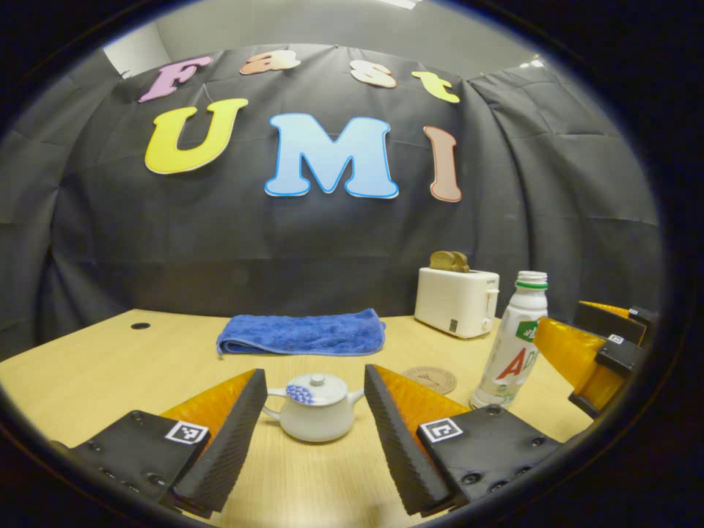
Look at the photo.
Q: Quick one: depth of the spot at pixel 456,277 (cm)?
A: 54.5 cm.
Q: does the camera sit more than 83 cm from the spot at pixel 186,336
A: Nope.
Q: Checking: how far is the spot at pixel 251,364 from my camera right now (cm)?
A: 37.0 cm.
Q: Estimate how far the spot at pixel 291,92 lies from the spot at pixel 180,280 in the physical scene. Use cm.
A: 82.4 cm.
